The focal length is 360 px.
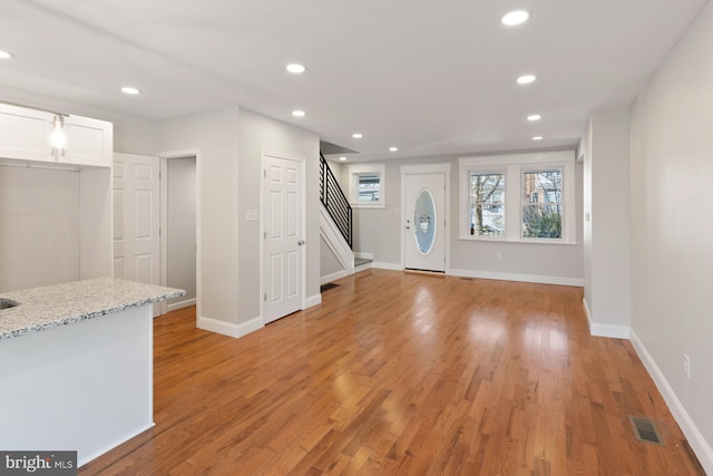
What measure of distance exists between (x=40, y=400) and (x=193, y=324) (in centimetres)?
260

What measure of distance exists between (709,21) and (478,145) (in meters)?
4.38

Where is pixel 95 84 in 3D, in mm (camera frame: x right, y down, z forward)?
(-2374, -1397, 3242)

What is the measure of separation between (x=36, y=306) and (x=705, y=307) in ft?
12.2

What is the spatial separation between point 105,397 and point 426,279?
231 inches

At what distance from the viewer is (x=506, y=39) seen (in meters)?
2.39

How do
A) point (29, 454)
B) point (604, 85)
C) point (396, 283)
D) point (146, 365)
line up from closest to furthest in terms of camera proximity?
point (29, 454), point (146, 365), point (604, 85), point (396, 283)

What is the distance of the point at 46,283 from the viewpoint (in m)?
3.66

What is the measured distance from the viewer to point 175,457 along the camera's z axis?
2.03 m

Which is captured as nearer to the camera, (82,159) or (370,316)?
(82,159)

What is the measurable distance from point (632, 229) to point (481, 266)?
3687 mm

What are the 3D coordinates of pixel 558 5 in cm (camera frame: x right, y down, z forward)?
(113, -130, 199)

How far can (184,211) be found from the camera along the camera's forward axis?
5.00 metres

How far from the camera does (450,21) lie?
2.17 m

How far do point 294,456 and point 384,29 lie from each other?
2.63 meters

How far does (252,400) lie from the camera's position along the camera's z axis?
2.64 metres

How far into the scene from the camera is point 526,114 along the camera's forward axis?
4242 mm

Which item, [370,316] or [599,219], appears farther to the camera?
[370,316]

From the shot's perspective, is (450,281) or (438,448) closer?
(438,448)

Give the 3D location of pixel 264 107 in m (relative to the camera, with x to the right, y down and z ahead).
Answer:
(-1.01, -1.44, 3.94)

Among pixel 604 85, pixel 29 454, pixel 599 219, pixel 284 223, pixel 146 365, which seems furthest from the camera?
pixel 284 223

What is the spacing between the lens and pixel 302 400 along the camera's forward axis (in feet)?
8.69

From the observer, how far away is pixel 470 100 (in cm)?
374
